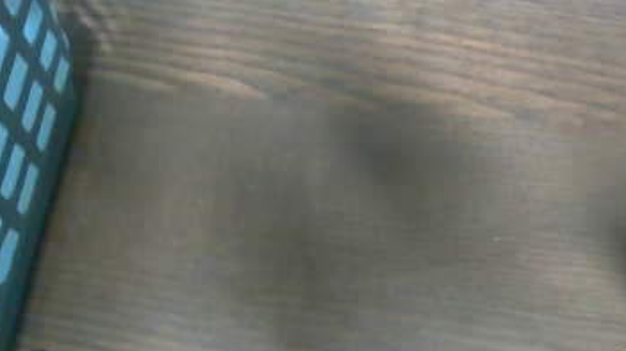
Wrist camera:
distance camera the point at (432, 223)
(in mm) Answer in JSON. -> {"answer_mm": 342}
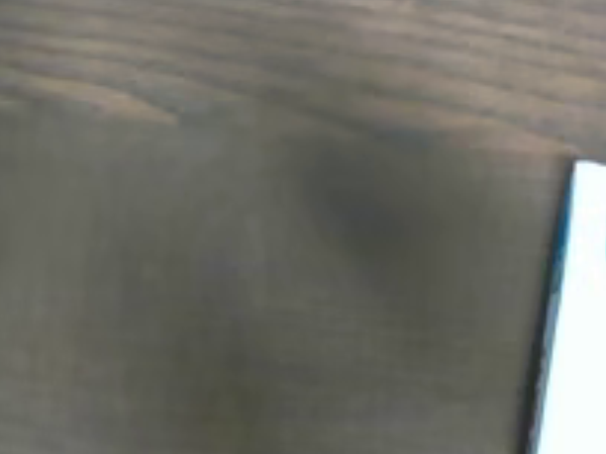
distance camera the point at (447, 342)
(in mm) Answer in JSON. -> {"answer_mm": 343}
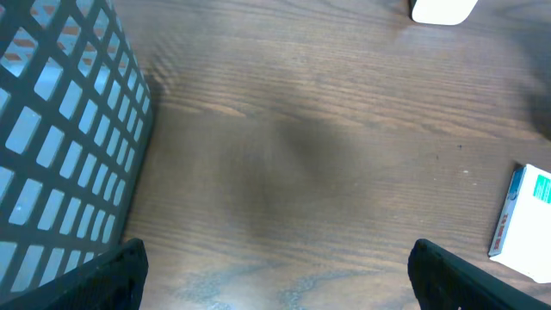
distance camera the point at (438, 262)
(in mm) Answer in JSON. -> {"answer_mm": 79}
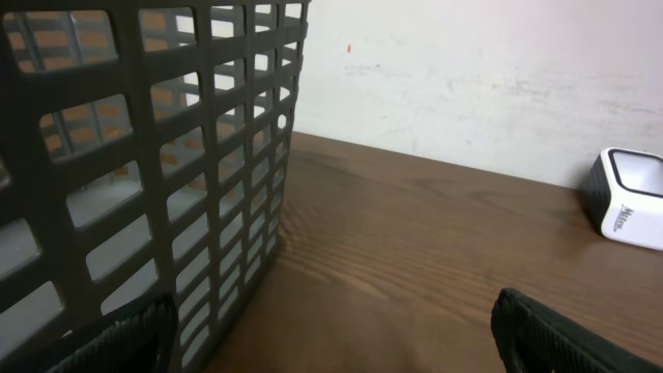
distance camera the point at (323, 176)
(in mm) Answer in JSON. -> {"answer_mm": 508}
